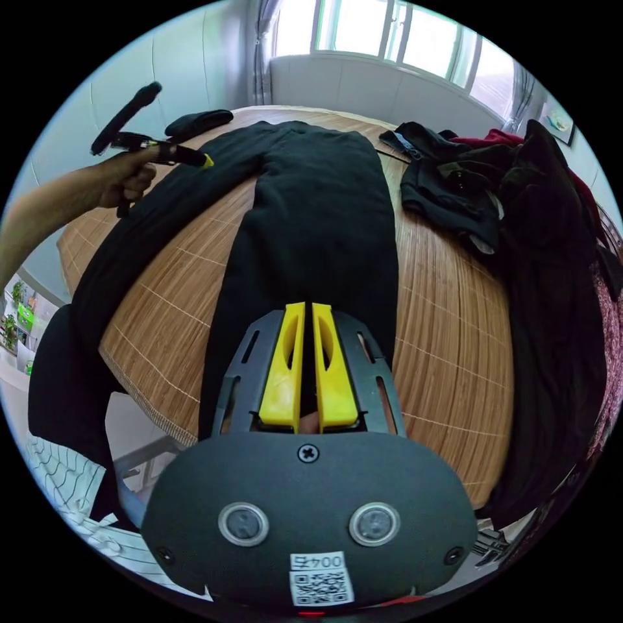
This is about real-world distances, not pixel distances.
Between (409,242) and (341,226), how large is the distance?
12.5cm

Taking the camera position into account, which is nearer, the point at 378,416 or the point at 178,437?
the point at 378,416

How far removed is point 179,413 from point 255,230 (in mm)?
221

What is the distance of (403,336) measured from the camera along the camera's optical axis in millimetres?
192

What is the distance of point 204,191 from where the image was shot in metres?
0.242

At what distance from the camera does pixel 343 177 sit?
0.265m

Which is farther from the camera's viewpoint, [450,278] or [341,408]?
[450,278]

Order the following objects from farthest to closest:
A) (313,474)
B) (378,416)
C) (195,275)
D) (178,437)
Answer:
(195,275)
(178,437)
(378,416)
(313,474)

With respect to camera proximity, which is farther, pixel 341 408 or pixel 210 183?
pixel 210 183

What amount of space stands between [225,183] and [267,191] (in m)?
0.121

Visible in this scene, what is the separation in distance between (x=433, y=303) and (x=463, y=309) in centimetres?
6.1

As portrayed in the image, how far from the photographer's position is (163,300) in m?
0.183

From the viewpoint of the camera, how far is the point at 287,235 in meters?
0.202

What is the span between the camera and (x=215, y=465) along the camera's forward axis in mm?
39

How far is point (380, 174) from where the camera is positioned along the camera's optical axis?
0.978 feet

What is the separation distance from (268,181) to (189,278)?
0.198 metres

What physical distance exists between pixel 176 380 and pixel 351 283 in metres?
0.214

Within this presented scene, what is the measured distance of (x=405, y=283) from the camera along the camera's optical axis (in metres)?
0.221

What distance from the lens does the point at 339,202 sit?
238mm

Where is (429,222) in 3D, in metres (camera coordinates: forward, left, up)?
(0.291, -0.232, 0.191)

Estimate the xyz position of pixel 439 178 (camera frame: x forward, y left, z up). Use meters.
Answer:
(0.333, -0.341, 0.377)

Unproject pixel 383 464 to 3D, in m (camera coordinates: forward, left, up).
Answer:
(0.041, -0.020, -0.043)

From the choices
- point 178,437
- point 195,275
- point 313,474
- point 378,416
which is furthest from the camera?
point 195,275
